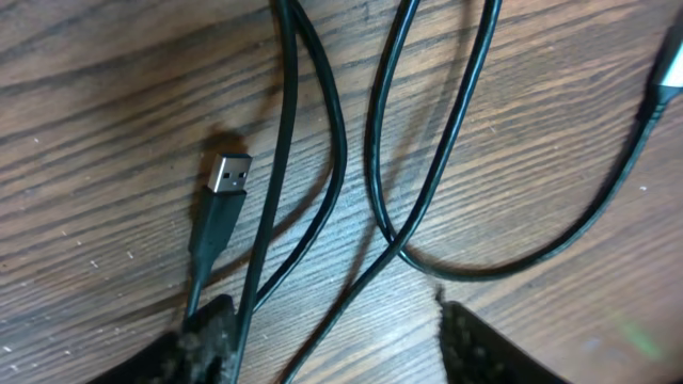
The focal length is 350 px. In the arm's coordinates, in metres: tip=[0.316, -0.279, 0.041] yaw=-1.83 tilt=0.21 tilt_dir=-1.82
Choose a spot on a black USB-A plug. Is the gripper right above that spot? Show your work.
Black USB-A plug: at (221, 198)
Going straight down, the gripper lands at: (315, 228)
Offset right in the image ≈ -0.032 m
Offset up in the image ≈ 0.020 m
Image right, in the arm's axes = (cos(yaw), sin(yaw)) = (cos(-1.83), sin(-1.83)) = (-0.256, -0.967)
Image up, in the arm's axes = (-sin(yaw), cos(yaw)) = (0.967, -0.256)
Move = offset right × image right + offset up × image up = -0.032 × (-0.256, -0.967) + 0.020 × (0.967, -0.256) = (0.028, 0.026) m
Goal = tip + move = (0.316, -0.279) + (0.028, 0.026) = (0.344, -0.253) m
Distance to move = √(0.028² + 0.026²) = 0.038 m
Lined up (within 0.02 m)? 0.038 ≥ 0.02, so no
